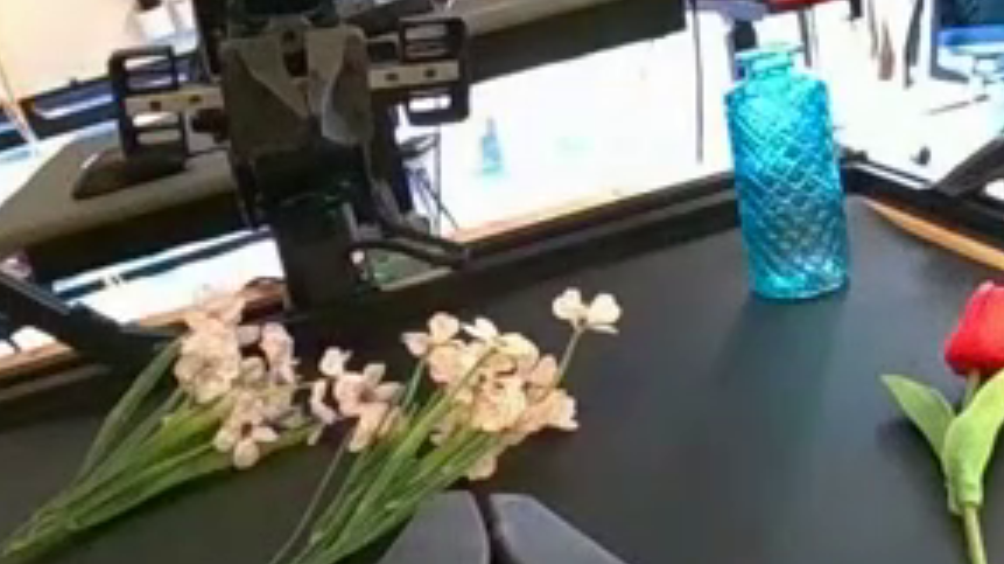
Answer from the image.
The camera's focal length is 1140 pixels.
If the robot was trying to centre the blue vase, did its aim overshoot to the left?
Answer: yes
Splitting the image down the middle and listing items per half, on which half's list, left or right, does the blue vase appear?
Answer: right
